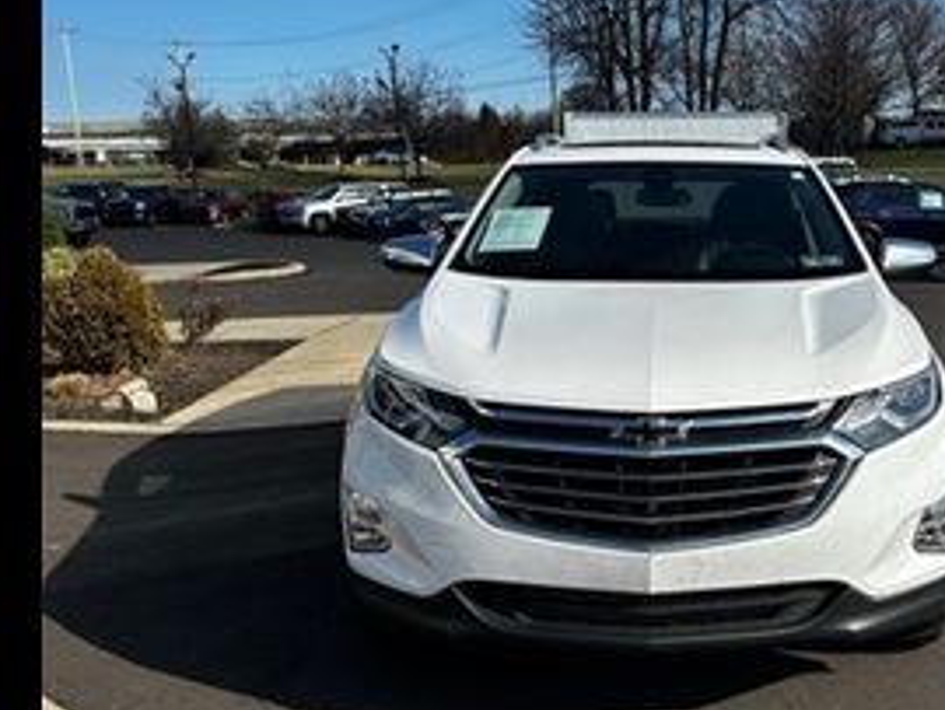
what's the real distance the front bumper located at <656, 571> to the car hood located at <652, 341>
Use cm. Roughly 78.8 cm
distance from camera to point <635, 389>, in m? Roughly 4.517 m
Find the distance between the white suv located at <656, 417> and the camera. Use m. Roughly 4.445 m
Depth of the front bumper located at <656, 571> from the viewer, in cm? Roughly 438.2 cm
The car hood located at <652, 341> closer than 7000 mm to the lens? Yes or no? Yes
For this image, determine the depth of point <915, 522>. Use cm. Roughly 462.9 cm
